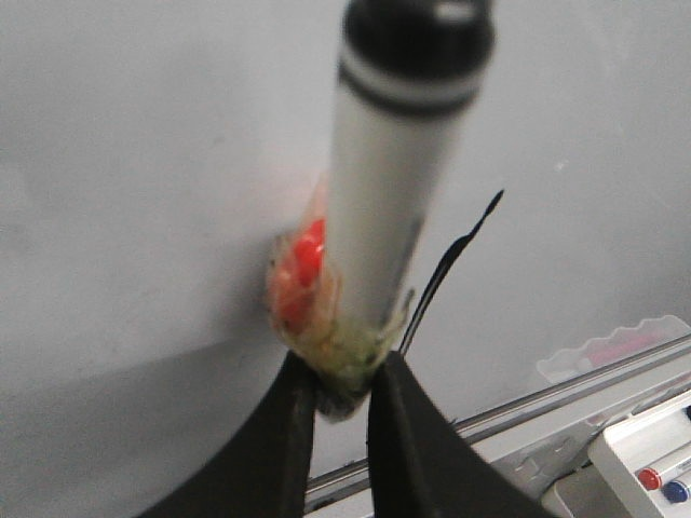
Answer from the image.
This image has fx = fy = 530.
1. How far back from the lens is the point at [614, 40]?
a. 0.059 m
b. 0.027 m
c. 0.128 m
c.
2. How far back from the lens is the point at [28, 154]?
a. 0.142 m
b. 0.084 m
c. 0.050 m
b.
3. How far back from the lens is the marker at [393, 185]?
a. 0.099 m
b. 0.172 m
a.
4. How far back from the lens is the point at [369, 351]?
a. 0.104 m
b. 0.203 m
a.
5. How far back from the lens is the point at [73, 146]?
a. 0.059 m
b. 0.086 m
b.
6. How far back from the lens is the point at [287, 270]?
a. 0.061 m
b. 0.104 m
b.
